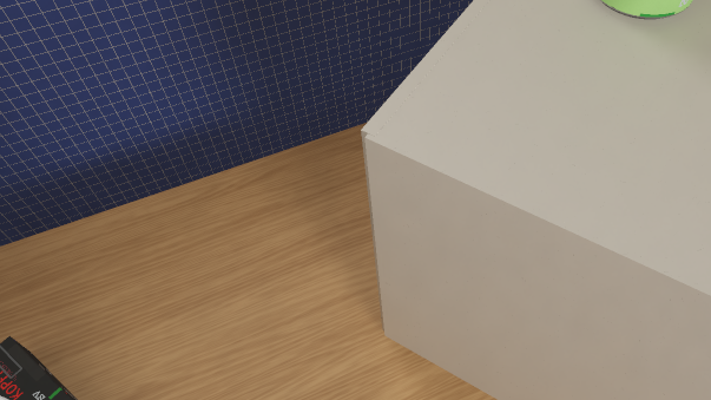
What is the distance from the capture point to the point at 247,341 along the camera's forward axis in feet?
1.98

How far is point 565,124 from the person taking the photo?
13.92 inches

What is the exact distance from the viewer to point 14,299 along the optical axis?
65.2 centimetres

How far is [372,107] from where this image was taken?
3.103ft

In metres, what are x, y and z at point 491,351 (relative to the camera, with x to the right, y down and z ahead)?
(0.108, 0.120, 0.477)

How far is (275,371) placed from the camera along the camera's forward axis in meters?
0.58

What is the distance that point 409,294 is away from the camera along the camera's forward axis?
48.7 centimetres

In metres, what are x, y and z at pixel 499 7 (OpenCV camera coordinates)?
(0.102, -0.137, 0.422)

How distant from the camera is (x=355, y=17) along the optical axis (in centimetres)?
80.2

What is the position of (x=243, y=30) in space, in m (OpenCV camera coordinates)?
(-0.135, -0.207, 0.757)

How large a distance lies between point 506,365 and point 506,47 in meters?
0.25

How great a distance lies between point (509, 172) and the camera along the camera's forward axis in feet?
1.10

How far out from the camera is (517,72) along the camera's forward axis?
15.05 inches
